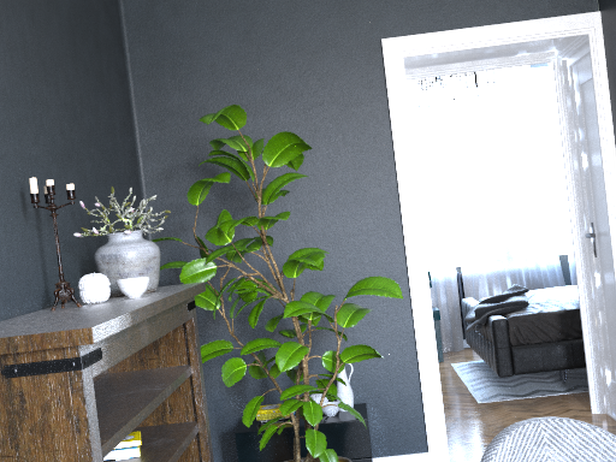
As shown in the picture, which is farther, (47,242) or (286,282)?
(286,282)

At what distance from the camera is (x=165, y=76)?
5703mm

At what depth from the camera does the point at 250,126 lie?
224 inches

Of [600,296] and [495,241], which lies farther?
[495,241]

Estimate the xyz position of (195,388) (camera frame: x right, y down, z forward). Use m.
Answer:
(-0.45, 0.63, 4.25)

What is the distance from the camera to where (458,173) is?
33.4ft

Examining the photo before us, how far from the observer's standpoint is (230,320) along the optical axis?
570 cm

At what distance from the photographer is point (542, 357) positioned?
7349 millimetres

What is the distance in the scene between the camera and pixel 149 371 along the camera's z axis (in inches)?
167

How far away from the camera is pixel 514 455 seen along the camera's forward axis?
253 cm

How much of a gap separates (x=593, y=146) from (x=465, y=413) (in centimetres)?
199

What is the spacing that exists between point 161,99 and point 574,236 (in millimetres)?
2663

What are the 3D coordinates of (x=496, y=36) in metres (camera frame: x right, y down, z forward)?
(0.98, -1.01, 5.60)

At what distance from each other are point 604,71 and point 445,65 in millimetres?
1213

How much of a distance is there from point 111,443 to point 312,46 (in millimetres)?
3289

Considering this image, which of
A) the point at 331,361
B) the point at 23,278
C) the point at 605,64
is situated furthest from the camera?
the point at 605,64

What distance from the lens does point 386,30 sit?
566 centimetres

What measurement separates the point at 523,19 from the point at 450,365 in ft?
14.3

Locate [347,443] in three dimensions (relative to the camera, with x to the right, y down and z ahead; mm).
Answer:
(189, 1030, 5153)

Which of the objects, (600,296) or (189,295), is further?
(600,296)

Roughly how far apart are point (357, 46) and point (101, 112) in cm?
147

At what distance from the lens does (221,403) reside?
18.7 ft

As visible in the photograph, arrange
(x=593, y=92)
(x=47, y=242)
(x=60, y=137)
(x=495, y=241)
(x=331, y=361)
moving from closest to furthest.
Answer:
(x=47, y=242) → (x=60, y=137) → (x=331, y=361) → (x=593, y=92) → (x=495, y=241)
